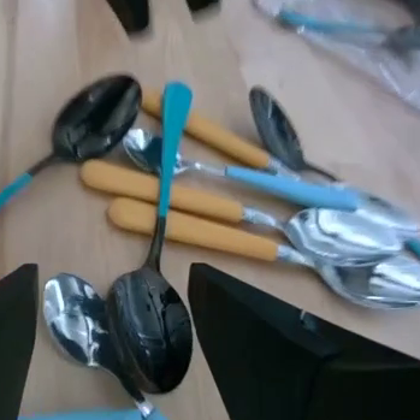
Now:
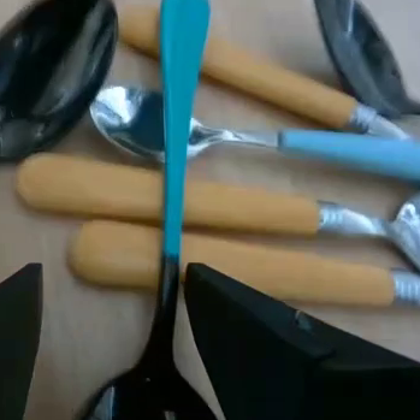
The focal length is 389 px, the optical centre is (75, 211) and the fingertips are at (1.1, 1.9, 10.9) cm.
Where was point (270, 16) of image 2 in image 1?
[225, 102]
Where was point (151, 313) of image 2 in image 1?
[149, 245]
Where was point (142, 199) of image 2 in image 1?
[147, 190]
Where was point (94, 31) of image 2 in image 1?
[131, 99]
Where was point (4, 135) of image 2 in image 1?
[76, 146]
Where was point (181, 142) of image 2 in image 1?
[170, 164]
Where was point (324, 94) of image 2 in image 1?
[252, 150]
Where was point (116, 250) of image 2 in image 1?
[132, 214]
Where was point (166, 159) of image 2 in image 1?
[161, 172]
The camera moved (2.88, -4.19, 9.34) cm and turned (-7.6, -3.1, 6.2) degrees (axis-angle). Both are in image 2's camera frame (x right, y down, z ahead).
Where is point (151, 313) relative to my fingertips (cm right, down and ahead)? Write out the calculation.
In image 1: (149, 245)
Lens distortion: small
Corrected for the turn = (149, 245) rotated by (7.6, 3.1, -6.2) degrees = (171, 184)
Parallax in y = 184 - 313 = -129 px
Pixels from centre = 184 - 211 = -27 px
Depth = (focal length * move down - pixels from centre * move ahead) / parallax = (389 * (-4.19) - (-27) * 9.34) / (-129) = (-1629.91 - (-252.18)) / (-129) = -1377.73 / (-129) = 10.7 cm
Right of the camera = (x - centre x) * depth / focal length = (151 - 75) * 10.7 / 389 = 2.1 cm
Down from the camera = (y - centre y) * depth / focal length = (313 - 211) * 10.7 / 389 = 2.8 cm
Offset = (right, down, depth) - fingertips = (2.1, 2.8, 10.7) - (1.1, 1.9, 10.9) = (1.0, 0.9, -0.2) cm
Between the fingers? yes
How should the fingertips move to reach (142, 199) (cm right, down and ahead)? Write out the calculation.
In image 1: (147, 190)
Lens distortion: small
Corrected for the turn = (147, 190) rotated by (7.6, 3.1, -6.2) degrees = (165, 128)
Parallax in y = 128 - 199 = -71 px
Pixels from centre = 128 - 211 = -83 px
Depth = (focal length * move down - pixels from centre * move ahead) / parallax = (389 * (-4.19) - (-83) * 9.34) / (-71) = (-1629.91 - (-775.22)) / (-71) = -854.69 / (-71) = 12.0 cm
Right of the camera = (x - centre x) * depth / focal length = (142 - 75) * 12.0 / 389 = 2.1 cm
Down from the camera = (y - centre y) * depth / focal length = (199 - 211) * 12.0 / 389 = -0.4 cm
Offset = (right, down, depth) - fingertips = (2.1, -0.4, 12.0) - (1.1, 1.9, 10.9) = (1.0, -2.3, 1.1) cm
Between the fingers? no
